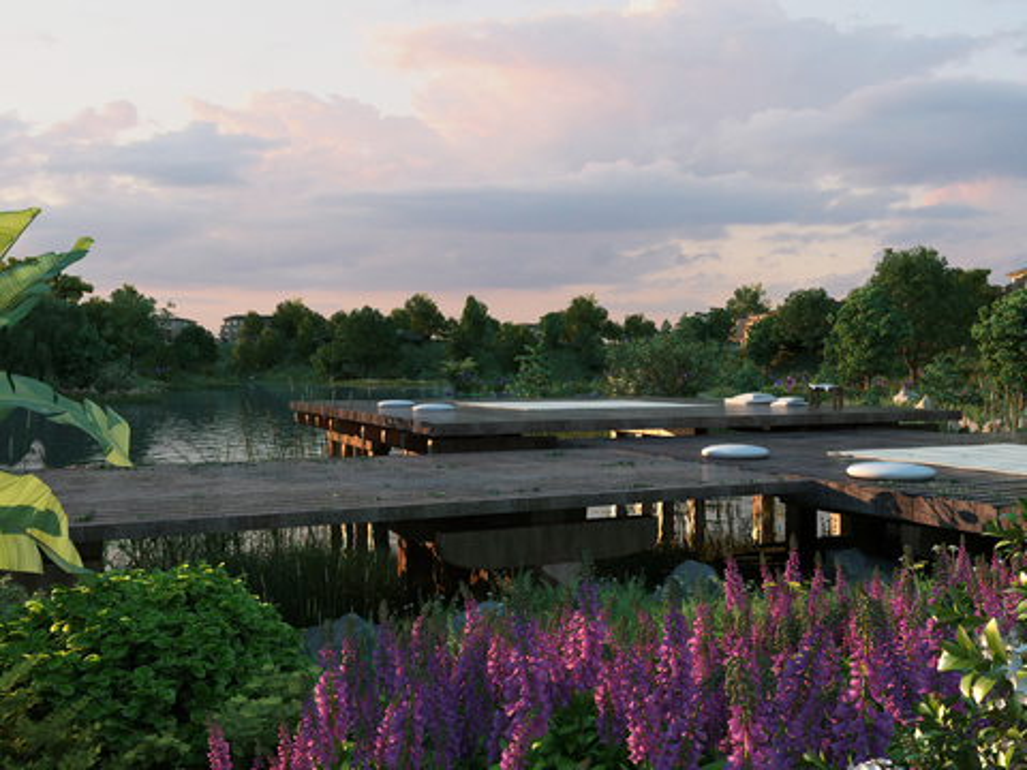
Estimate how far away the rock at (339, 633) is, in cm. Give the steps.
Opposite edges: (304, 649), (372, 624)
True span ~ 34.7 cm
Span in the image = sqrt((372 - 304)**2 + (649 - 624)**2) = 72 px
Focal length ~ 780 px
Depth = focal length * true span / span in the image = 780 * 34.7 / 72 = 375.9 cm
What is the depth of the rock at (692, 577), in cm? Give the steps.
Opposite edges: (670, 573), (721, 590)
True span ~ 33.9 cm
Span in the image = sqrt((721 - 670)**2 + (590 - 573)**2) = 54 px
Depth = focal length * true span / span in the image = 780 * 33.9 / 54 = 489.7 cm
